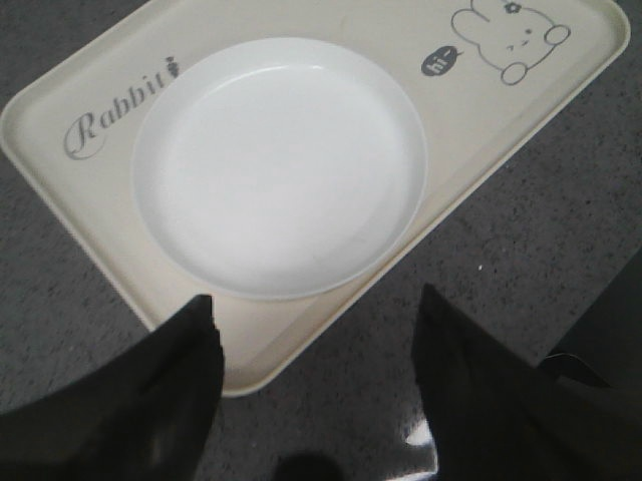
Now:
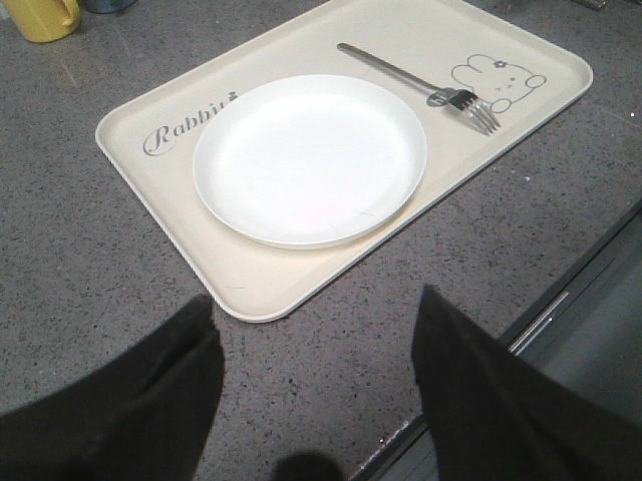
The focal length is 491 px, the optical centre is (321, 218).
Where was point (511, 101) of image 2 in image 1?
[526, 67]
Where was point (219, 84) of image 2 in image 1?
[151, 45]
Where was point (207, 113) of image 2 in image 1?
[140, 91]
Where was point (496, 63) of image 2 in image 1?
[507, 6]
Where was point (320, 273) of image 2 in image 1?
[305, 324]
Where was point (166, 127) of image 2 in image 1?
[89, 115]
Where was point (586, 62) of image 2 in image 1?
[619, 6]
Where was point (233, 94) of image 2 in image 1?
[171, 61]
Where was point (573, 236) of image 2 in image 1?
[599, 260]
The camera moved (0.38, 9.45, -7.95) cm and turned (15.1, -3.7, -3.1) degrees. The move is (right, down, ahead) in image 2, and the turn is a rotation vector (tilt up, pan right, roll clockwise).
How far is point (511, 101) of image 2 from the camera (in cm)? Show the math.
In image 1: (526, 67)
Lens distortion: small
Without the rotation = (526, 67) rotated by (-15.1, 3.7, 3.1) degrees = (559, 210)
Shift in y = 210 - 101 = 109 px
Pixels from centre = 210 - 218 = -8 px
Depth = (focal length * move down - pixels from centre * move ahead) / shift = (491 * 9.45 - (-8) * (-7.95)) / 109 = (4639.95 - 63.6) / 109 = 4576.35 / 109 = 42.0 cm
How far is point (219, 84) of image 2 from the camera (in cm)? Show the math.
In image 1: (151, 45)
Lens distortion: small
Without the rotation = (151, 45) rotated by (-15.1, 3.7, 3.1) degrees = (200, 176)
Shift in y = 176 - 84 = 92 px
Pixels from centre = 176 - 218 = -42 px
Depth = (focal length * move down - pixels from centre * move ahead) / shift = (491 * 9.45 - (-42) * (-7.95)) / 92 = (4639.95 - 333.9) / 92 = 4306.05 / 92 = 46.8 cm
